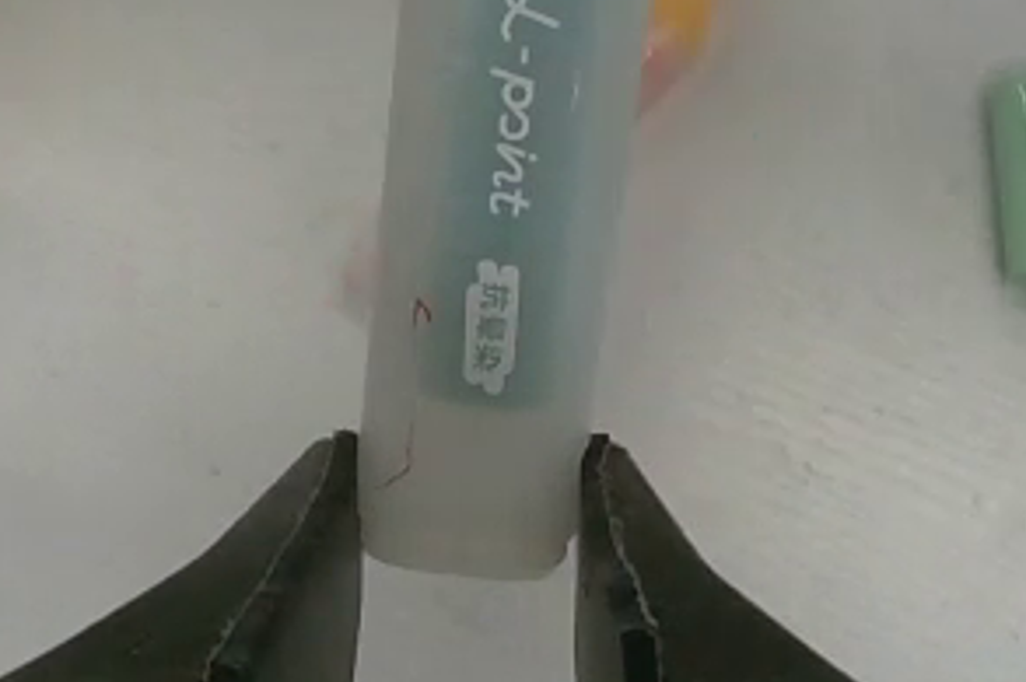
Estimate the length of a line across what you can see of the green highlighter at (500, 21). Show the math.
True size ≈ 2.4 cm
Edges: (400, 11), (644, 36)
Apparent size = √((644 - 400)² + (36 - 11)²) = 245 px
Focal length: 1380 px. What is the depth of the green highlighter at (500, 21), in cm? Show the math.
Depth = focal length × true size / apparent size = 1380 × 2.4 / 245 = 13.5 cm
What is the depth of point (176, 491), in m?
0.275
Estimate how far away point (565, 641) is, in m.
0.259
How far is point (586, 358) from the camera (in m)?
0.141
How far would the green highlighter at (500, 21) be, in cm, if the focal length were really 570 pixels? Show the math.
Depth = focal length × true size / apparent size = 570 × 2.4 / 245 = 5.6 cm
